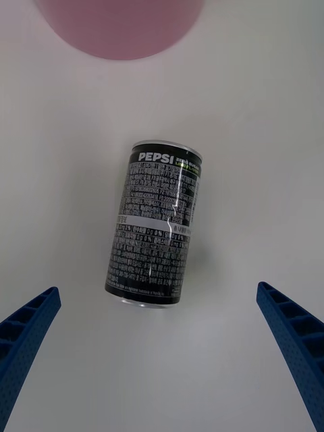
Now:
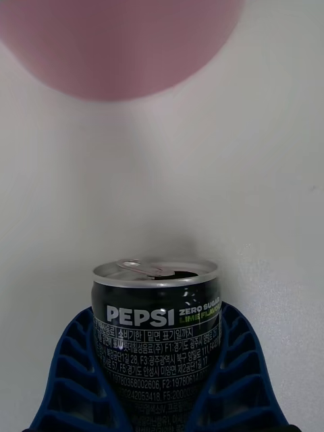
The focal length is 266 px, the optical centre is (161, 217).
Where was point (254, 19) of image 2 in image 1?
[216, 8]
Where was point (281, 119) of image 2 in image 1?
[233, 72]
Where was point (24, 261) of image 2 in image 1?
[61, 160]
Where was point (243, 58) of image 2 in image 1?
[209, 32]
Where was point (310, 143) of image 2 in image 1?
[251, 87]
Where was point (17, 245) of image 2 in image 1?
[56, 150]
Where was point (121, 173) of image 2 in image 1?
[128, 104]
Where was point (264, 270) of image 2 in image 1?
[222, 164]
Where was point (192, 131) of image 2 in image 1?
[176, 78]
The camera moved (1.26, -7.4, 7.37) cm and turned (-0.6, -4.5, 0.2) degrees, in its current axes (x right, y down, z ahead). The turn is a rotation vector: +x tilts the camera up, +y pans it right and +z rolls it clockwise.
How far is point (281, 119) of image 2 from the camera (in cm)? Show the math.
Same point in image 1: (233, 72)
Lens distortion: small
Without the rotation = (233, 72) rotated by (0.6, 4.5, -0.2) degrees = (256, 64)
Shift in y = 64 - 119 = -55 px
Pixels from centre = 64 - 217 = -153 px
Depth = (focal length × move down - pixels from centre × move ahead) / shift = (266 × (-7.4) - (-153) × 7.37) / (-55) = (-1968.4 - (-1127.61)) / (-55) = -840.79 / (-55) = 15.3 cm
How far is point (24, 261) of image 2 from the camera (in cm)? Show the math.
Same point in image 1: (61, 160)
Lens distortion: small
Without the rotation = (61, 160) rotated by (0.6, 4.5, -0.2) degrees = (84, 159)
Shift in y = 159 - 261 = -102 px
Pixels from centre = 159 - 217 = -58 px
Depth = (focal length × move down - pixels from centre × move ahead) / shift = (266 × (-7.4) - (-58) × 7.37) / (-102) = (-1968.4 - (-427.46)) / (-102) = -1540.94 / (-102) = 15.1 cm
